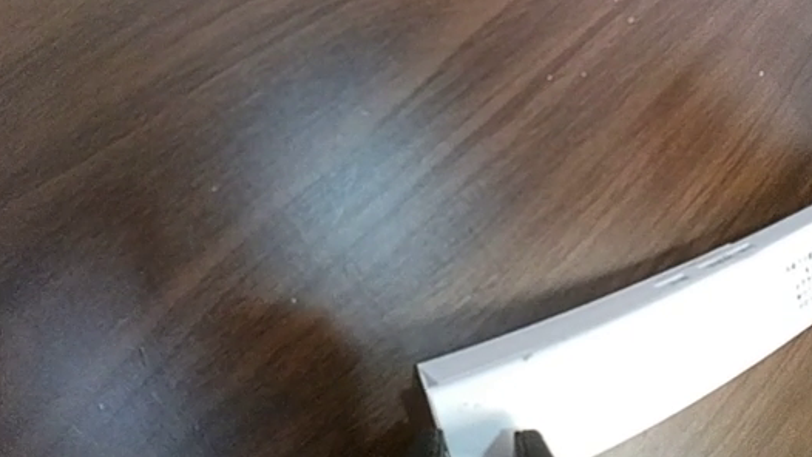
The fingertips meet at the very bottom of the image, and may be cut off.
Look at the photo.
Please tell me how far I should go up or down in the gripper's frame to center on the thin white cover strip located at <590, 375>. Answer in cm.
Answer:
up by 0.7
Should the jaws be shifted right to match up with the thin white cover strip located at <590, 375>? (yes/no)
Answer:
yes
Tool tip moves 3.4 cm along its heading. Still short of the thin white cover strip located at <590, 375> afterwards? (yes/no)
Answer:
no
